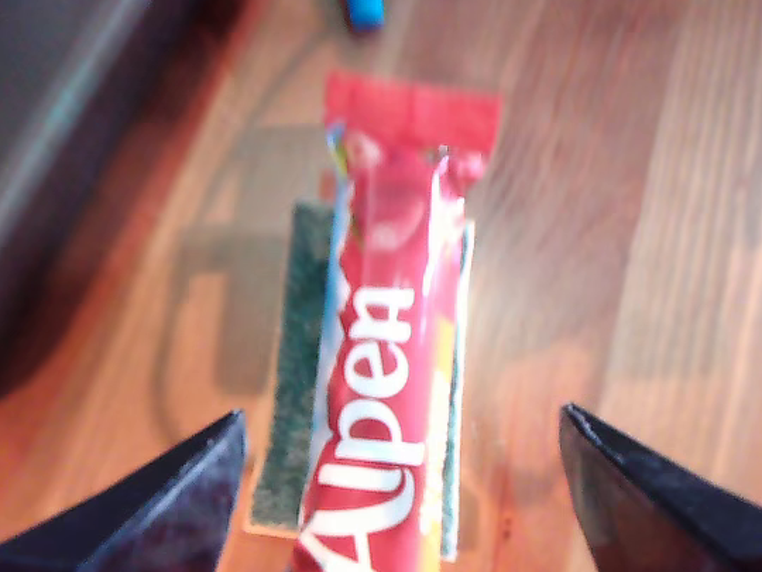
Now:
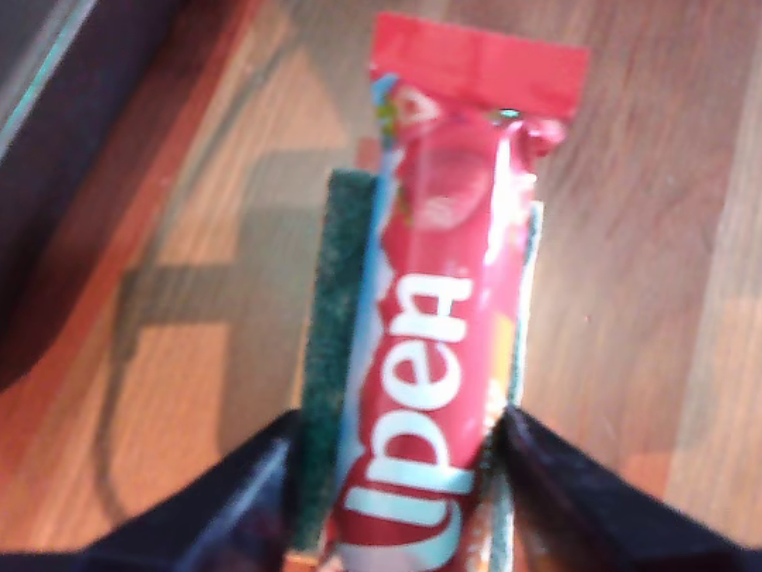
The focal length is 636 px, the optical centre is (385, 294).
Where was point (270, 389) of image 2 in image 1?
[247, 386]
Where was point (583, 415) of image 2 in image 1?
[516, 406]
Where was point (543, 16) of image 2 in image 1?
[483, 64]
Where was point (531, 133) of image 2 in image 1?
[459, 168]
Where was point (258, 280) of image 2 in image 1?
[236, 293]
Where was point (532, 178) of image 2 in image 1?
[462, 204]
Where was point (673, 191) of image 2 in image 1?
[594, 212]
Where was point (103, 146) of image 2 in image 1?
[102, 180]
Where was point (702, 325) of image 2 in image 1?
[618, 327]
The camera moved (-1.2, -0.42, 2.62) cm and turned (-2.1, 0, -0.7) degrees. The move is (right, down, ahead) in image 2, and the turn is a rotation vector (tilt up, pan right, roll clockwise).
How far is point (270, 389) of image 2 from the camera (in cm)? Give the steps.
Same point in image 1: (247, 386)
Lens distortion: small
Without the rotation = (247, 386) rotated by (2.1, 0, 0.7) degrees = (247, 361)
Parallax in y = 361 − 389 = -28 px
Pixels from centre = 361 − 294 = 67 px
Depth = (focal length × move down − pixels from centre × move ahead) / parallax = (636 × (-0.42) − 67 × 2.62) / (-28) = (-267.12 − 175.54) / (-28) = -442.66 / (-28) = 15.8 cm
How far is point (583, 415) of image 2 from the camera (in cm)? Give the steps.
Same point in image 1: (516, 406)
Lens distortion: small
Without the rotation = (516, 406) rotated by (2.1, 0, 0.7) degrees = (514, 384)
Parallax in x = 514 − 583 = -69 px
Pixels from centre = 514 − 385 = 129 px
Depth = (focal length × move right − pixels from centre × move ahead) / parallax = (636 × (-1.2) − 129 × 2.62) / (-69) = (-763.2 − 337.98) / (-69) = -1101.18 / (-69) = 16.0 cm
